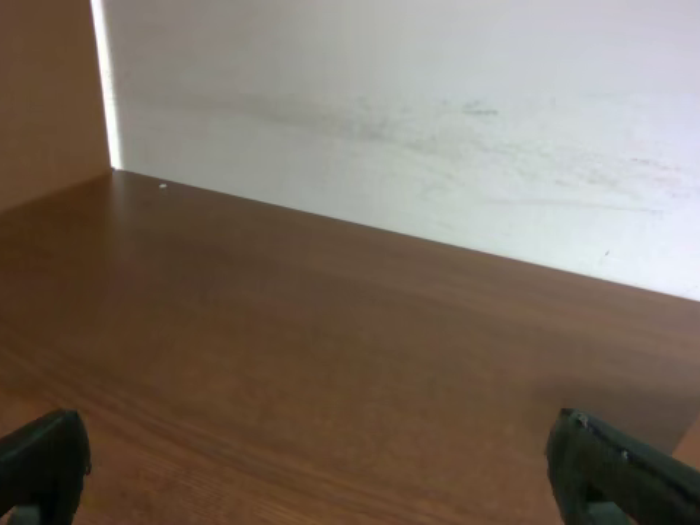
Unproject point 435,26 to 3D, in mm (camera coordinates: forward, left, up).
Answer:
(532, -95, 262)

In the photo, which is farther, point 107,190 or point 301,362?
point 107,190

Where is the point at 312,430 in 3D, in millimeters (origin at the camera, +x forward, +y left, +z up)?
(324, 26, -116)

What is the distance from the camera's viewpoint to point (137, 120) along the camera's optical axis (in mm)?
698

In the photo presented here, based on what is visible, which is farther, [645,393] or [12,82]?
[12,82]

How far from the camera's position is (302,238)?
59.4 cm

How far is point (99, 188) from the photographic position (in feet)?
2.16

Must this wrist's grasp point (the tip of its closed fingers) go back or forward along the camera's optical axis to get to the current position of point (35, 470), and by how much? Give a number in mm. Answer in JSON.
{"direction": "back", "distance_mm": 19}

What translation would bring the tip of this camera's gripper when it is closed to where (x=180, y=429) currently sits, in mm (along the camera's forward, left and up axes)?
(213, 107, -77)

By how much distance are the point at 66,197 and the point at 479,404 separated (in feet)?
1.90

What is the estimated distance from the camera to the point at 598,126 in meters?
0.53

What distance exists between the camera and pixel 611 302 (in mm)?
546

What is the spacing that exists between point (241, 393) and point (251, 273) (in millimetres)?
180

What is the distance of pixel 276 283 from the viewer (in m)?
0.49

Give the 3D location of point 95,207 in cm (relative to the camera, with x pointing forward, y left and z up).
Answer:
(60.2, 33.4, 7.2)

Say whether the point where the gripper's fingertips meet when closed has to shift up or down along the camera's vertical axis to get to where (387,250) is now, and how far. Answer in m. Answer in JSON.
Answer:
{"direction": "up", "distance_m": 0.049}

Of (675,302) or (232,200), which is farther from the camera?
(232,200)

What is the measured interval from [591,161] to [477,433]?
0.36 meters

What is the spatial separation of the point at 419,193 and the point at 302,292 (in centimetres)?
22.9

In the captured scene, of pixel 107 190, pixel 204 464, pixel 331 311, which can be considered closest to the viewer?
pixel 204 464

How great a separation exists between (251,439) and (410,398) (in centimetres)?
12.5

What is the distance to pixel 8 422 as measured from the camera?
0.29 metres

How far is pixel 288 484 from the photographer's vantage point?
283mm

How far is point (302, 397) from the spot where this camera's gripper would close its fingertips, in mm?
264

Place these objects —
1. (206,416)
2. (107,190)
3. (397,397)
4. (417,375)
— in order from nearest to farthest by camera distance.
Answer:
(206,416) → (397,397) → (417,375) → (107,190)

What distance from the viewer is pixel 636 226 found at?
56.2 centimetres

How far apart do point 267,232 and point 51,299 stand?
0.849 feet
